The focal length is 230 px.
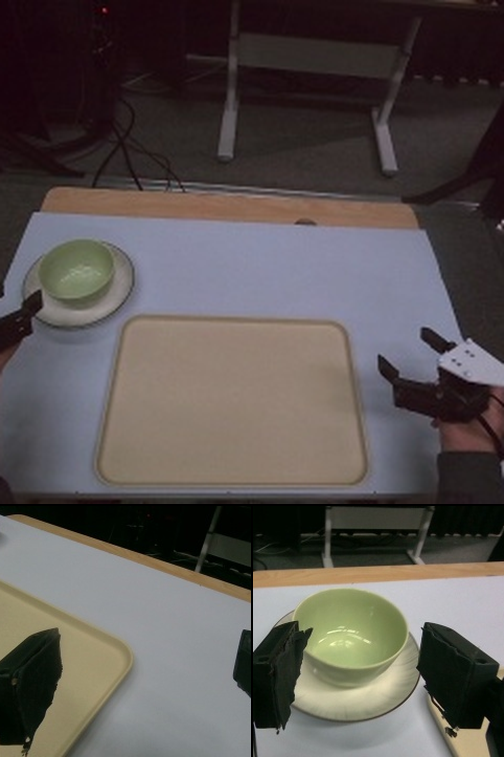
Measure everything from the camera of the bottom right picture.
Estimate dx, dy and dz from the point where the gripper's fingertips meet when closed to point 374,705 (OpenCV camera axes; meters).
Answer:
(0.005, 0.074, 0.124)

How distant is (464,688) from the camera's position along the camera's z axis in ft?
0.26

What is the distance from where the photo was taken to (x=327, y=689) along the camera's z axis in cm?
24.3

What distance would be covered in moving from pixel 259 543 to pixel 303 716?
1.87m

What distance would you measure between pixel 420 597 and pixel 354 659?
20.2 centimetres

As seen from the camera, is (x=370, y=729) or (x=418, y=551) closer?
(x=370, y=729)

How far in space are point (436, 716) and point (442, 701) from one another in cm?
17.3

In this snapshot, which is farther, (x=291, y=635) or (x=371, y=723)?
(x=371, y=723)

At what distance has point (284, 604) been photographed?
13.34 inches

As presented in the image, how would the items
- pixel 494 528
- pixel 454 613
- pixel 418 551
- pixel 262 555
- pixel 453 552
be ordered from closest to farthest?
pixel 454 613 < pixel 262 555 < pixel 418 551 < pixel 453 552 < pixel 494 528

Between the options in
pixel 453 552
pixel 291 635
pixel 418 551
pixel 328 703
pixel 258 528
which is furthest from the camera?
pixel 453 552

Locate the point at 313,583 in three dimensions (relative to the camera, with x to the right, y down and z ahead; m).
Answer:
(-0.128, -0.093, 0.430)

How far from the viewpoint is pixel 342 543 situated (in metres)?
1.96

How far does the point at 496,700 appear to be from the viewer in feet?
0.24

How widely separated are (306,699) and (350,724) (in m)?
0.05

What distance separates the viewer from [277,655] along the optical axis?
0.239ft

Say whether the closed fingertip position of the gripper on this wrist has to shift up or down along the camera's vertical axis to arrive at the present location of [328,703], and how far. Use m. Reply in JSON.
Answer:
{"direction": "down", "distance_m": 0.072}

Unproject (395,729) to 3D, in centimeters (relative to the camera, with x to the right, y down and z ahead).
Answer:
(1.6, 10.0, 23.7)

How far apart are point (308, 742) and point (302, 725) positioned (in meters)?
0.02

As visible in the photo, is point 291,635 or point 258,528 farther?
point 258,528

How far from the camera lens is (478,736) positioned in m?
0.25

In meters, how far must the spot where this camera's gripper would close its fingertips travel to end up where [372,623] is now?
0.17

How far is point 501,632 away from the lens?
15.41 inches

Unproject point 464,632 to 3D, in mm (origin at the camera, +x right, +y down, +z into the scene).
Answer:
(129, 1, 374)

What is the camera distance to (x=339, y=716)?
21.4 cm

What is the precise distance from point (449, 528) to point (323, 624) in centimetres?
240.0

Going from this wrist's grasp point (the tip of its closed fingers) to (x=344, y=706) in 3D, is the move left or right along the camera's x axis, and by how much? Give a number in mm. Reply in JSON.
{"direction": "left", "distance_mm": 26}
